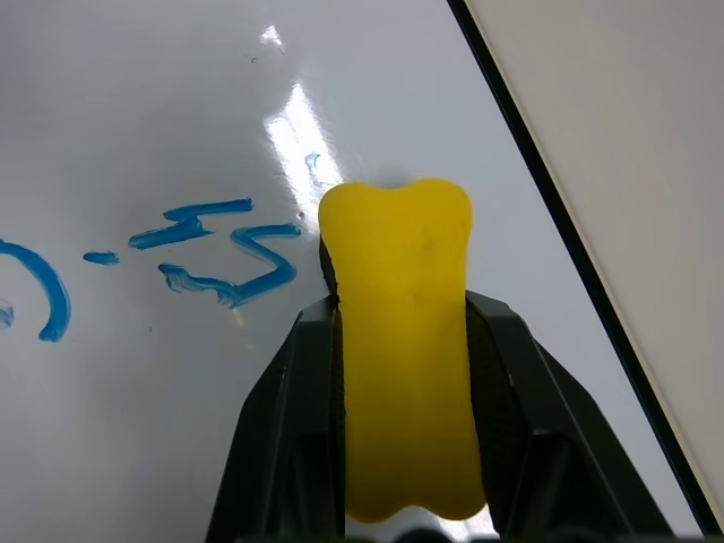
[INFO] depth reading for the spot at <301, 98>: 111 millimetres
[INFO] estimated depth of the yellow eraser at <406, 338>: 84 millimetres
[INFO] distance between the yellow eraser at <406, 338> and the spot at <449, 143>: 56 millimetres
